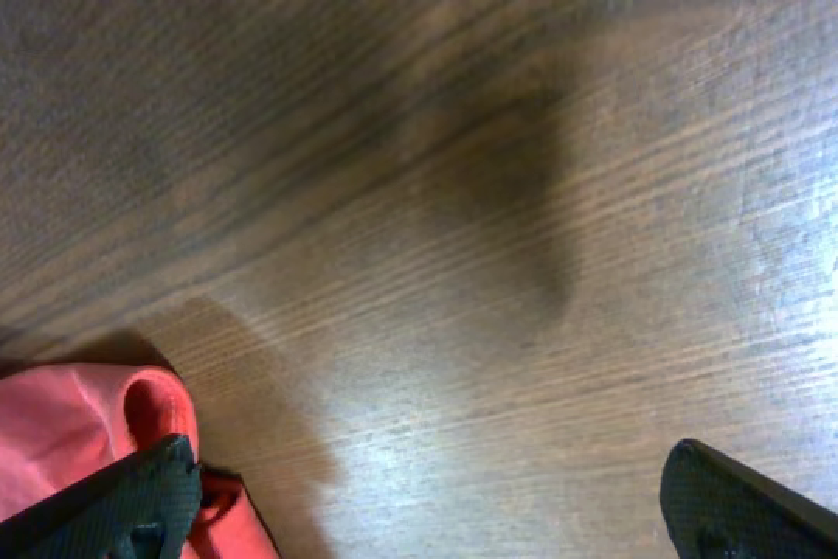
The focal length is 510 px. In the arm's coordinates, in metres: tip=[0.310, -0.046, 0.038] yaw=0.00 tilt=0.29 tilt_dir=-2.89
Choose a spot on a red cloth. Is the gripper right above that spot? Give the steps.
Red cloth: at (33, 434)
Where the gripper would land: (481, 322)
Gap right in the image ~ -0.167 m
Gap up in the image ~ -0.070 m
Image right, in the arm's axes = (cos(yaw), sin(yaw)) = (cos(0.00), sin(0.00)) = (1.000, 0.000)
Image up, in the arm's axes = (-sin(yaw), cos(yaw)) = (0.000, 1.000)
Move = gap right * image right + gap up * image up = -0.167 * (1.000, 0.000) + (-0.070) * (0.000, 1.000) = (-0.167, -0.070) m
Goal = tip + move = (0.310, -0.046) + (-0.167, -0.070) = (0.143, -0.116) m
Length of the move = sqrt((-0.167)**2 + (-0.070)**2) = 0.181 m
Lined up (within 0.02 m)? 0.181 >= 0.02, so no
